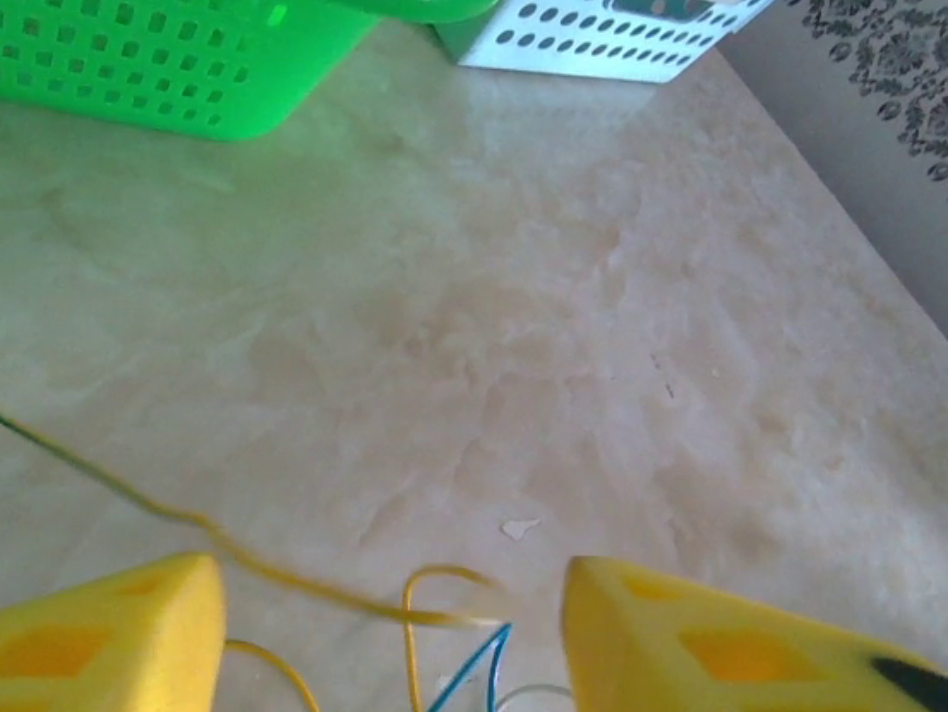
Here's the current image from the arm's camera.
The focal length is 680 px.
**Which direction and how far sideways to align the fingertips with the green basket at (184,28)? [meters] Use a full sentence.**
For the fingers to line up with the green basket at (184,28), the hand should shift 0.052 metres left.

**Is the white basket at (630,0) left or right of the robot hand? Use a full sentence.**
The white basket at (630,0) lies to the gripper's right.

**Along the direction of approach, how far does the white basket at (630,0) lie ahead of the tips? [meters] Use a full sentence.**
The approach depth from the fingertips to the white basket at (630,0) is about 0.280 metres.

